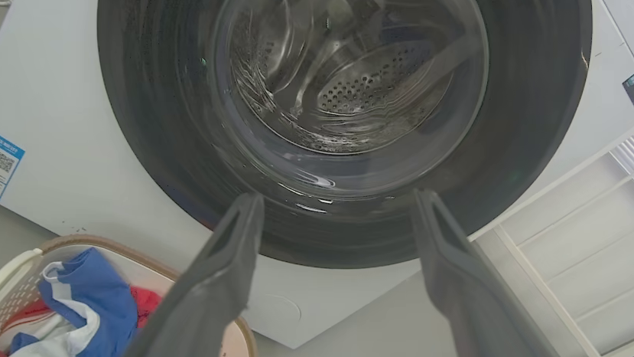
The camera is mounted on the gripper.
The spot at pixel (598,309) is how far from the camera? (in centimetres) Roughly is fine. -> 164 centimeters.
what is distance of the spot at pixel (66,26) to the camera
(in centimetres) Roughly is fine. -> 40 centimeters.
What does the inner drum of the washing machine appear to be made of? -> Metal
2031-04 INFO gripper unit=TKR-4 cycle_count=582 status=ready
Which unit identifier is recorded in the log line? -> TKR-4
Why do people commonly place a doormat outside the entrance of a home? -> It allows people to wipe dirt and moisture from their shoes before entering.
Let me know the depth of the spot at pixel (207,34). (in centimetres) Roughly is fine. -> 40 centimeters.
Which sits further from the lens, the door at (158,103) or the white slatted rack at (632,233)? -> The white slatted rack.
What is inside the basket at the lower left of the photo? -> Clothes or fabric items
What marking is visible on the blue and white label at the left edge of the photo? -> A QR code
